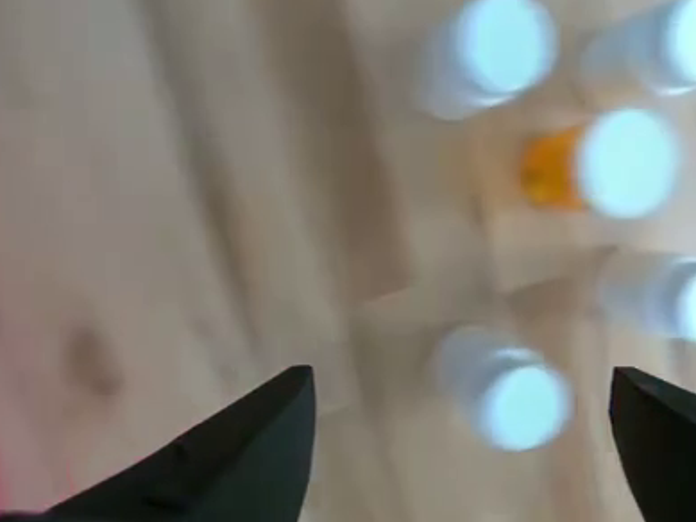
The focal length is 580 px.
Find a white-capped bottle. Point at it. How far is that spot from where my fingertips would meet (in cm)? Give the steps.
Where the fingertips would meet: pixel (469, 389), depth ~ 10.9 cm
White-capped bottle: pixel (491, 49), depth ~ 21.0 cm
Ahead = object depth - fingertip depth = 21.0 - 10.9 = 10.1 cm
Right of the fingertips ~ 1.8 cm
Down from the fingertips ~ -10.6 cm
Straight-line distance = sqrt(ahead**2 + right**2 + down**2) = sqrt(10.1**2 + 1.8**2 + (-10.6)**2) = 14.8 cm
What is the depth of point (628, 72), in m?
0.26
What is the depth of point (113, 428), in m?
0.26
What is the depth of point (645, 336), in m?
0.33
